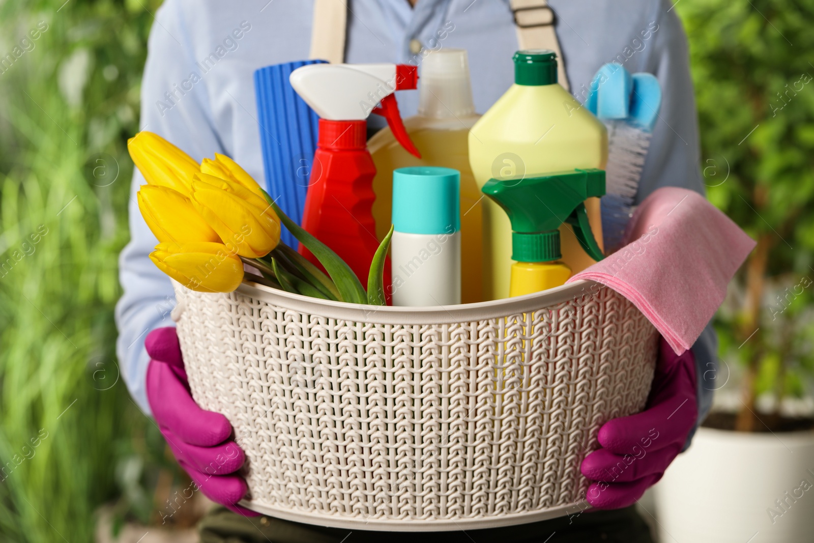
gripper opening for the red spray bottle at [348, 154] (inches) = 3.1
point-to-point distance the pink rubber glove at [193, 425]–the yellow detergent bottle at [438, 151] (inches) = 11.3
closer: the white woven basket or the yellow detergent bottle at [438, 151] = white woven basket
